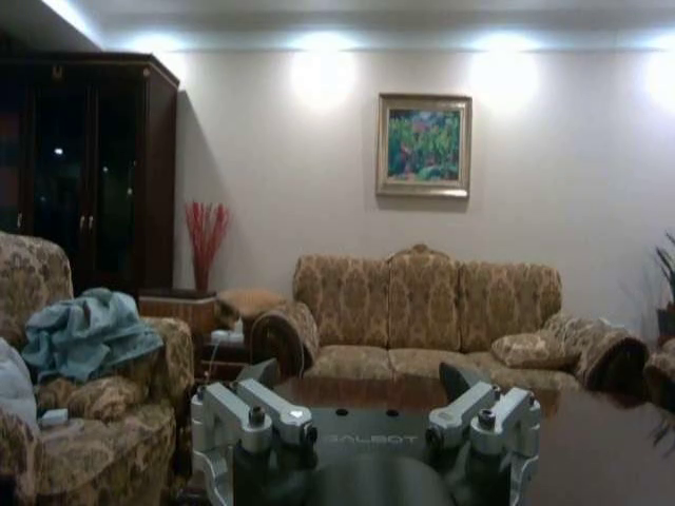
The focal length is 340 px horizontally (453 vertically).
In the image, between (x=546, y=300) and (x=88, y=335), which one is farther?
(x=546, y=300)

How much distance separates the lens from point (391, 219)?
2987mm

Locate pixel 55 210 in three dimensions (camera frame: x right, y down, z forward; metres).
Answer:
(-2.284, -0.277, 2.717)

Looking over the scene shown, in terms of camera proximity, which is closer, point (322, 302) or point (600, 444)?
point (600, 444)

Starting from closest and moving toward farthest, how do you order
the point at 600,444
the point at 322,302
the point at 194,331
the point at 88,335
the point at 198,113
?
1. the point at 600,444
2. the point at 88,335
3. the point at 194,331
4. the point at 322,302
5. the point at 198,113

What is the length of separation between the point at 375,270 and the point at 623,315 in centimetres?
212.3

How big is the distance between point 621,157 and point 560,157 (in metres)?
0.501

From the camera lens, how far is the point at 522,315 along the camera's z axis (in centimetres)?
253.1

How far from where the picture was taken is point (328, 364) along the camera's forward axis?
2.129m

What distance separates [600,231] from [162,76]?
12.500 ft

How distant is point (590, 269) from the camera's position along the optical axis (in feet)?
9.439

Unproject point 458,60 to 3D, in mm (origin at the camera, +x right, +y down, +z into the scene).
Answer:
(1012, -1279, 2970)

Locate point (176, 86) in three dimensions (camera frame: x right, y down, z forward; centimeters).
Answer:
(-148.7, -114.7, 307.6)

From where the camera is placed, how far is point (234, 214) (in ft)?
10.028

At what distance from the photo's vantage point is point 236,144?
121.07 inches

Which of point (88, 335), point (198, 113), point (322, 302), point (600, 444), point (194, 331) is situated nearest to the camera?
point (600, 444)

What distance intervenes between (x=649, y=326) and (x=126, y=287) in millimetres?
4250

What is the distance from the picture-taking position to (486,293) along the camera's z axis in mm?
2586

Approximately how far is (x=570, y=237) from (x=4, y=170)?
4.663 metres

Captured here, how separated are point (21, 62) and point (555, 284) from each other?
4.361m

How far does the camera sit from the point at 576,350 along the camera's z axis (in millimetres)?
2074

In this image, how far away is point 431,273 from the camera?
2662 mm

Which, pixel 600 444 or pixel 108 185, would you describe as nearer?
pixel 600 444
